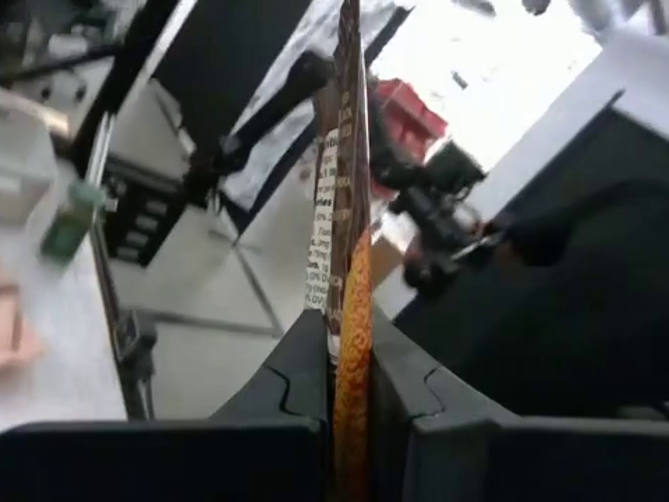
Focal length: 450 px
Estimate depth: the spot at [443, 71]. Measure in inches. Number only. 155.7
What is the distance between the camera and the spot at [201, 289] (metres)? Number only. 2.526
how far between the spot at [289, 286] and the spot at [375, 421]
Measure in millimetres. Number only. 3278
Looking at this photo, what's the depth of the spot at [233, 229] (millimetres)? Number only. 3347
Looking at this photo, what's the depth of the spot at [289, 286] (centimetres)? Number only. 332.5
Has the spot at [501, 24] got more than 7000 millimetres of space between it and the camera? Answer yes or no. No
